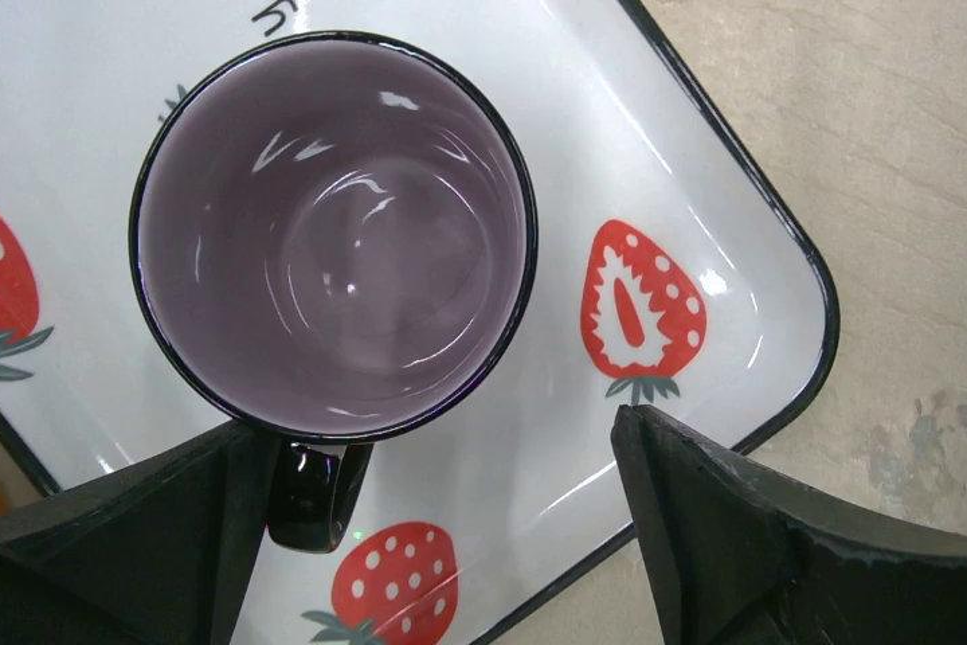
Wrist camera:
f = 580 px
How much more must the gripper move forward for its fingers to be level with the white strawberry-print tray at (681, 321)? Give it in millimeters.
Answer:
63 millimeters ahead.
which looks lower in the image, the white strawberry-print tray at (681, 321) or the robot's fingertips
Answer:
In the image, the robot's fingertips appear lower than the white strawberry-print tray at (681, 321).
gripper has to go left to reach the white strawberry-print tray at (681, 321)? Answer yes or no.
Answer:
No
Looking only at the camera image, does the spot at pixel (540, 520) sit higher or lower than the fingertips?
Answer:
The spot at pixel (540, 520) is lower in the camera image.
